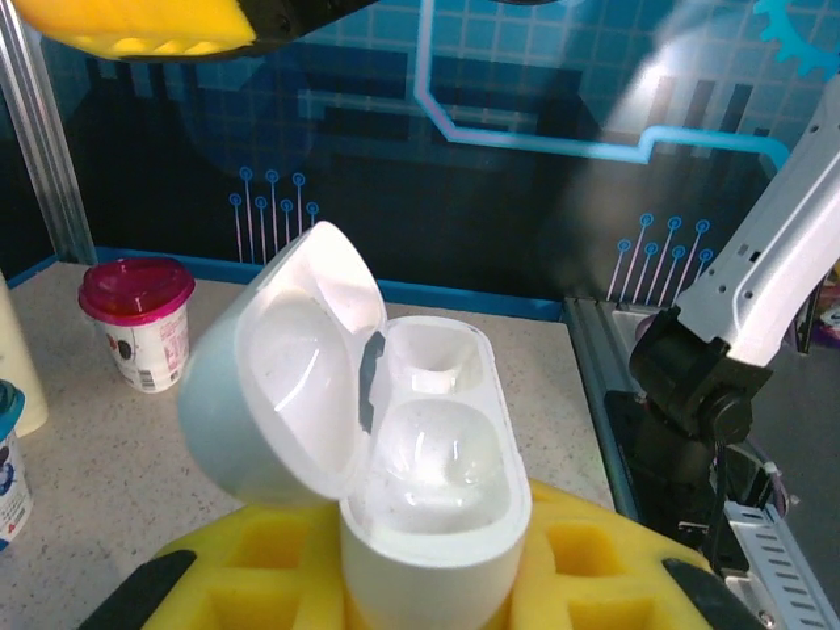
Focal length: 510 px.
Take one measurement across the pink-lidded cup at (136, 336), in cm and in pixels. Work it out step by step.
Physical size: about 12.6 cm
Edges: (136, 257), (136, 389)
Size in the image = 389 - 257 = 132 px
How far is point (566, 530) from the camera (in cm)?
6.8
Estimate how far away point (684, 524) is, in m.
0.40
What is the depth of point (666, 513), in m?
0.41
